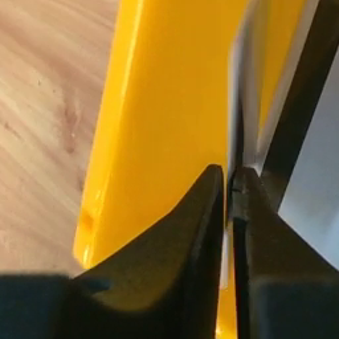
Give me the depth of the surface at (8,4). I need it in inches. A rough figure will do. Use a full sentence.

The surface at (8,4) lies at roughly 13 in from the camera.

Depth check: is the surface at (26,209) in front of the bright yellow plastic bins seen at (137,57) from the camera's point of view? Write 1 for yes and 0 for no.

0

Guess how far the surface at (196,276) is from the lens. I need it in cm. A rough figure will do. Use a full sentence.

From where the picture was taken, the surface at (196,276) is about 9 cm away.

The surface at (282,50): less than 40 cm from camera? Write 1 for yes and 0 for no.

1

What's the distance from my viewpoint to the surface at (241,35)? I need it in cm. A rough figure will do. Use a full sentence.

The surface at (241,35) sits 15 cm from the camera.

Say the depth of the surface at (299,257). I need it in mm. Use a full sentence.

The surface at (299,257) lies at roughly 87 mm from the camera.

